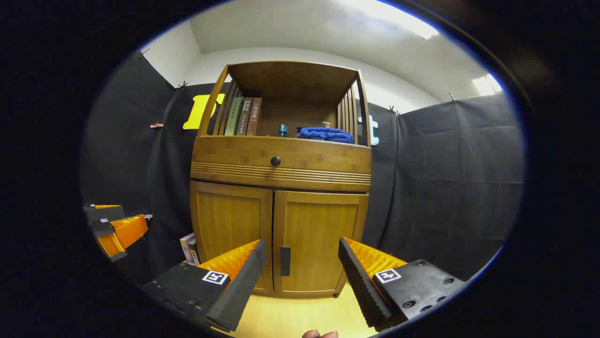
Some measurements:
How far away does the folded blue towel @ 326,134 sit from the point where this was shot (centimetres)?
That's 49.9 centimetres.
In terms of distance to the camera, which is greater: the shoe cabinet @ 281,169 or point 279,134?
Point 279,134 sits farther back.
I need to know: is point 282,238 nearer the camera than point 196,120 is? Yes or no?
yes
